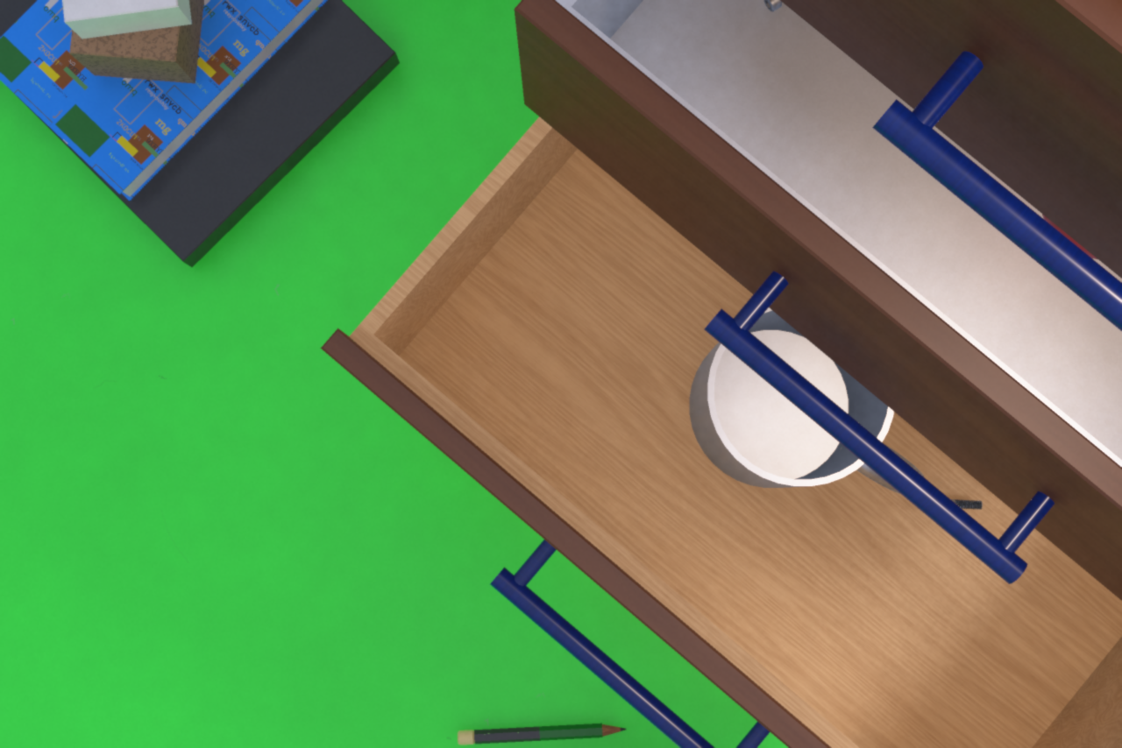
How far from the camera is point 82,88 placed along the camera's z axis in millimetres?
890

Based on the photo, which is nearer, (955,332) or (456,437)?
(955,332)

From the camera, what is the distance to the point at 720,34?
0.644 m

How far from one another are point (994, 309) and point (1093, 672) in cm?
23.7

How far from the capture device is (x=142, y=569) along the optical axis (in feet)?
2.983

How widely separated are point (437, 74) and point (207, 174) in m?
0.161

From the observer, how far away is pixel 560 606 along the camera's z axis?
35.68 inches

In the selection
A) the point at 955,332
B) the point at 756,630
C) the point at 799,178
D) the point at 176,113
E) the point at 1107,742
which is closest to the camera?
the point at 955,332

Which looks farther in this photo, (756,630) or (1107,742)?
(756,630)

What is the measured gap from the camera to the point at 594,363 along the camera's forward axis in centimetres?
77.0

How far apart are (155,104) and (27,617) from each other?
0.331 metres

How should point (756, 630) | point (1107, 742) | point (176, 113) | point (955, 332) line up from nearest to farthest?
point (955, 332) → point (1107, 742) → point (756, 630) → point (176, 113)

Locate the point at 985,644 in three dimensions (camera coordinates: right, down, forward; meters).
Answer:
(0.222, 0.142, 0.756)

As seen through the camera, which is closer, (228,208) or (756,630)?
(756,630)

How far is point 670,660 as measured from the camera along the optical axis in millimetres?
903

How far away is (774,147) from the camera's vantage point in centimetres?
63.9

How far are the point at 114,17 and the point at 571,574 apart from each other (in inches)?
16.85

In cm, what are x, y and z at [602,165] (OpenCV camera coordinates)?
(1.8, -9.1, 63.4)

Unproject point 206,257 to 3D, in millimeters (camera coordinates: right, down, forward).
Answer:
(-227, -75, 926)

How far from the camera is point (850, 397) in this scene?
2.480 ft

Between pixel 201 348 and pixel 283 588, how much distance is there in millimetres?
162

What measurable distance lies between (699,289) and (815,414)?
22.1 centimetres

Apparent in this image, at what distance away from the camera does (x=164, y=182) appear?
0.906 m
